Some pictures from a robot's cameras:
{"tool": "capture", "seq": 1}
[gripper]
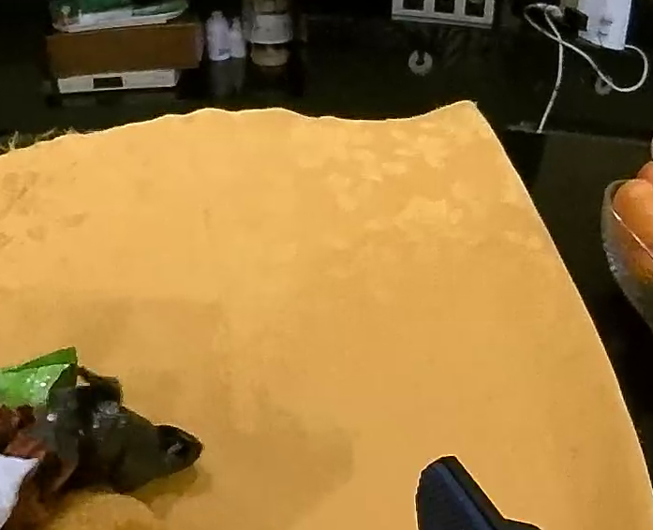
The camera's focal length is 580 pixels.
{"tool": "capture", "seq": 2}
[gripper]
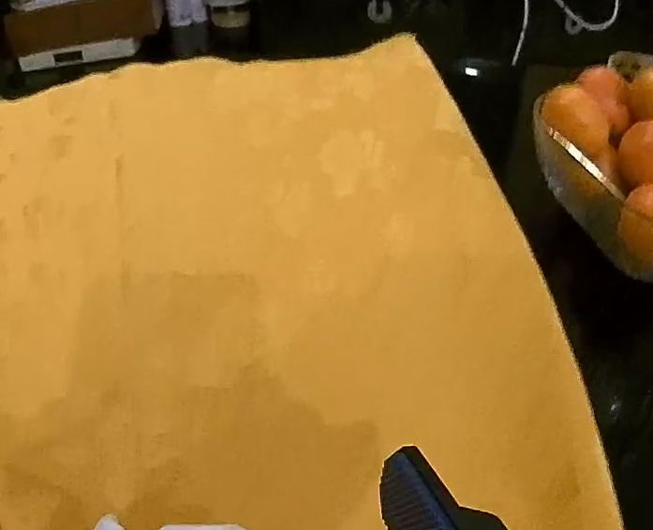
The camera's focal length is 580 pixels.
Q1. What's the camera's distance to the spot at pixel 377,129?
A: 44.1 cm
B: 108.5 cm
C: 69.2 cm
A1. A

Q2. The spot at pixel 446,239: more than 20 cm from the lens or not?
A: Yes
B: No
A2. A

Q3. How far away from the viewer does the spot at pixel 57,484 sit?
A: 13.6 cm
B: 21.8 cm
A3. B

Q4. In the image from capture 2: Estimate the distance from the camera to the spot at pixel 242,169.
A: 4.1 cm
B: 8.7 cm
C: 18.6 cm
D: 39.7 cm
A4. D

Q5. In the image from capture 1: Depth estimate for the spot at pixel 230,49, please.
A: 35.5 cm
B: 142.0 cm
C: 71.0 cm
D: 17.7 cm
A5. B

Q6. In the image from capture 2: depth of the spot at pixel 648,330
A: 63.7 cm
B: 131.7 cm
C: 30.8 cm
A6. C

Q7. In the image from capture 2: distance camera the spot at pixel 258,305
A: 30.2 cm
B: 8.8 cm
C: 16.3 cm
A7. A

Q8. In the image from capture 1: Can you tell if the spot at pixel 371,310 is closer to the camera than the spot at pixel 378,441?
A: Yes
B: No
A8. B

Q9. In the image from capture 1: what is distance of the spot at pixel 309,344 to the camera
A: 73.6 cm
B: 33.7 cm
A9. B

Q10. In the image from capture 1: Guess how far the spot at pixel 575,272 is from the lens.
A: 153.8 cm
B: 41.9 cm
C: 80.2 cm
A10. B

